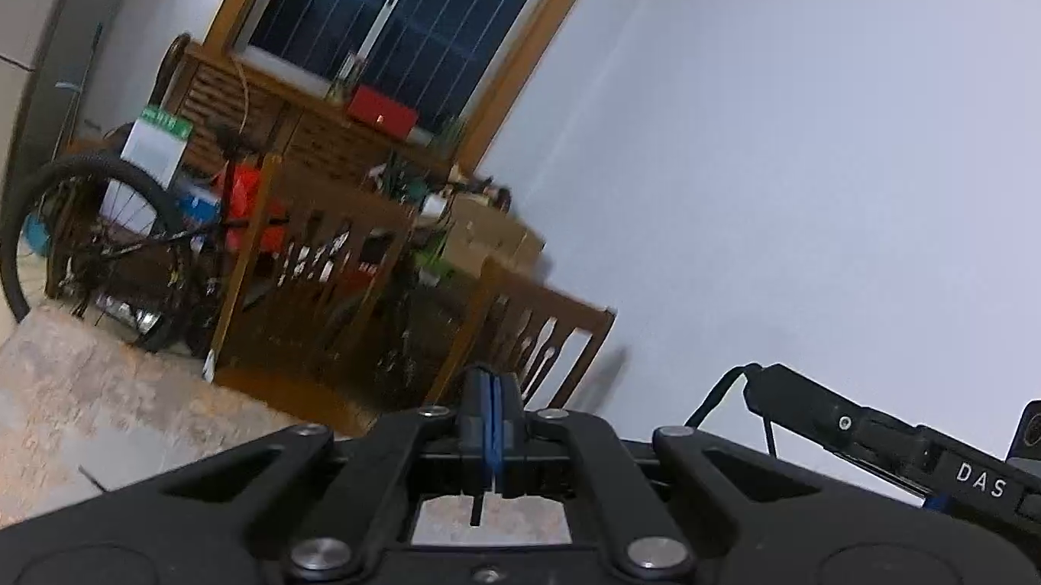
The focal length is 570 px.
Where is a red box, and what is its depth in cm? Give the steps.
Location: (375, 108)
Endpoints: (351, 98), (412, 128)
Span in the image = √((412 − 351)² + (128 − 98)²) = 68 px
Real span ≈ 27.5 cm
Distance = focal length × real span ÷ span in the image = 570 × 27.5 ÷ 68 = 230.5 cm
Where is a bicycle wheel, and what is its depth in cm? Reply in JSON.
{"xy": [82, 226], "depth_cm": 143.2}
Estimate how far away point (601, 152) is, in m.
2.122
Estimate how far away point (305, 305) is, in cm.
167.1
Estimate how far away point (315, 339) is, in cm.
157.4
